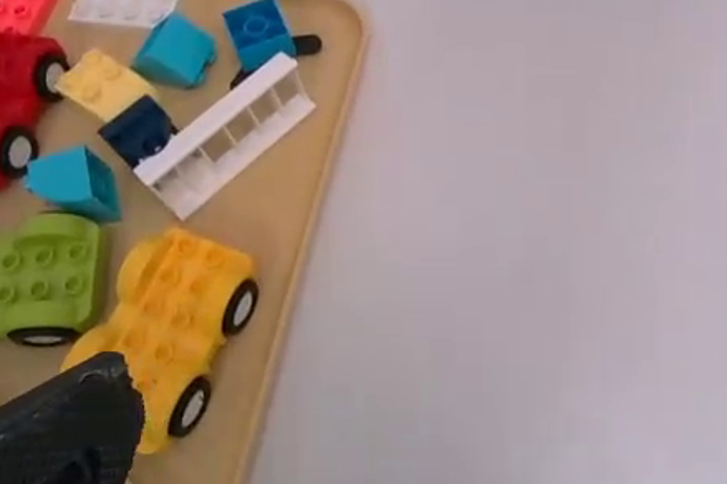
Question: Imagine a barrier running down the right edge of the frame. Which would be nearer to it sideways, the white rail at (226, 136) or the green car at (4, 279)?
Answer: the white rail

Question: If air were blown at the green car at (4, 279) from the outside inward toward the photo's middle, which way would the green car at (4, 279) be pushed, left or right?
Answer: right

